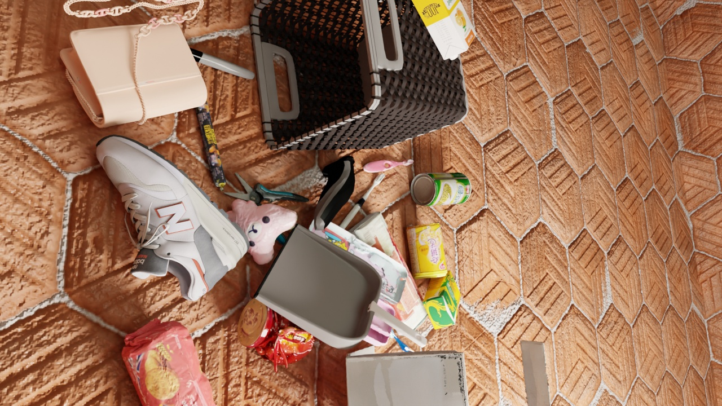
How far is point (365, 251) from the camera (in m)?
0.831
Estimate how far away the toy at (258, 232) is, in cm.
75.9
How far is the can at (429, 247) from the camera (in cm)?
99.8
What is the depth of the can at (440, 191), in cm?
106.0
